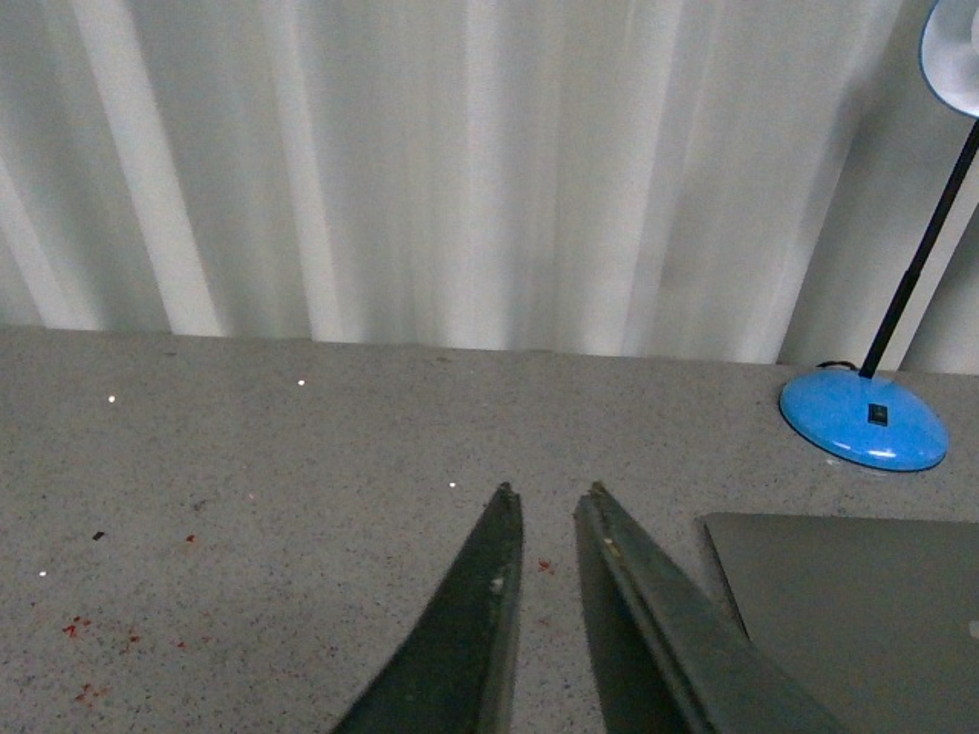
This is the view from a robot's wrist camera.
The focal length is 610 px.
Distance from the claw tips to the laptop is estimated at 0.38 m.
